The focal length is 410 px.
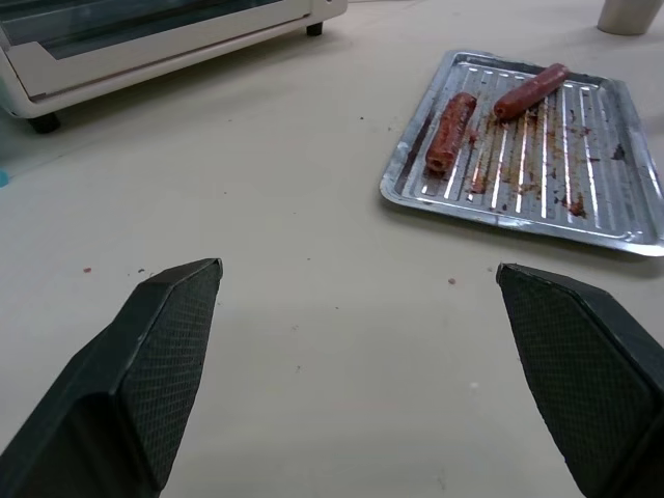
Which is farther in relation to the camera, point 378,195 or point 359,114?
point 359,114

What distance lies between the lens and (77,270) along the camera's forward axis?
0.597 feet

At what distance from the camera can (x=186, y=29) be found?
293 millimetres

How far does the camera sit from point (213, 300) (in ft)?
0.317

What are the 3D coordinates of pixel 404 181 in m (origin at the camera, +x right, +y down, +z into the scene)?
(0.041, -0.040, 0.229)

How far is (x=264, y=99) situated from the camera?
1.030 feet

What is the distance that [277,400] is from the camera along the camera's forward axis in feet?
0.420

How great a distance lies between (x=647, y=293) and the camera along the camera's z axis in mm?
170

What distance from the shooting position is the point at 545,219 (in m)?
0.207

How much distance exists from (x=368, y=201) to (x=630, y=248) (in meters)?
0.122

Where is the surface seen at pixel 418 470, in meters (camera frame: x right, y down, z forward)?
(0.024, 0.060, 0.112)

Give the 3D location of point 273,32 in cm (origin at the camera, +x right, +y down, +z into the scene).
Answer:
(-5.0, -19.3, 35.5)

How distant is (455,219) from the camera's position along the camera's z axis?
8.10 inches

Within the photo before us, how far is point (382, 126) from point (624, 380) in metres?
0.239

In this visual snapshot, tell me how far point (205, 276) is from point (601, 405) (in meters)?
0.078

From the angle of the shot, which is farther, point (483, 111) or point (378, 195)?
point (483, 111)

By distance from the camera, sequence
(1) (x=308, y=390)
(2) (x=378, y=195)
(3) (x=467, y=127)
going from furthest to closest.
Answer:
(3) (x=467, y=127)
(2) (x=378, y=195)
(1) (x=308, y=390)

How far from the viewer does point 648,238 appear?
0.193m

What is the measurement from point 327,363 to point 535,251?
0.378 feet

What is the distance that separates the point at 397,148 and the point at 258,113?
11.1 cm

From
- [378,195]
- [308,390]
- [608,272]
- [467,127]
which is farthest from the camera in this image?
[467,127]

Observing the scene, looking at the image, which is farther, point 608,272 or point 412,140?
point 412,140
